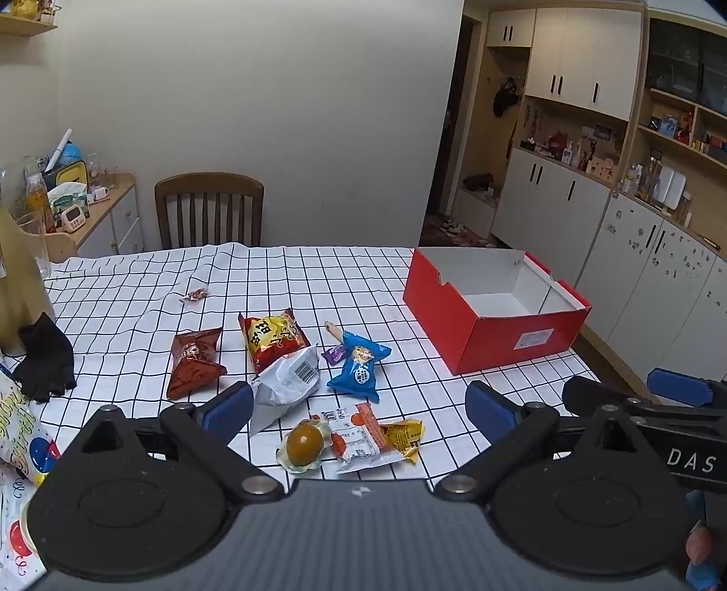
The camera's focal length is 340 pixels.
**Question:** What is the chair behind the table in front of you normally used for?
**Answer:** It is normally used for sitting on.

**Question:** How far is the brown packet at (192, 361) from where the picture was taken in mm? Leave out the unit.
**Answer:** 365

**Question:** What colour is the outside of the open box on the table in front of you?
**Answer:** Red

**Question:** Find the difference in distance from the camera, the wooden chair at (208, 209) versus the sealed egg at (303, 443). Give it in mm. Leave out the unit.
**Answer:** 871

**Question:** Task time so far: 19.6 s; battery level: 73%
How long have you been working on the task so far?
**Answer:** I have been working on the task for 19.6 seconds so far.

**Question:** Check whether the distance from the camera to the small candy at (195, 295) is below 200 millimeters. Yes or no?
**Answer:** no

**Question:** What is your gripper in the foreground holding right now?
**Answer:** Nothing

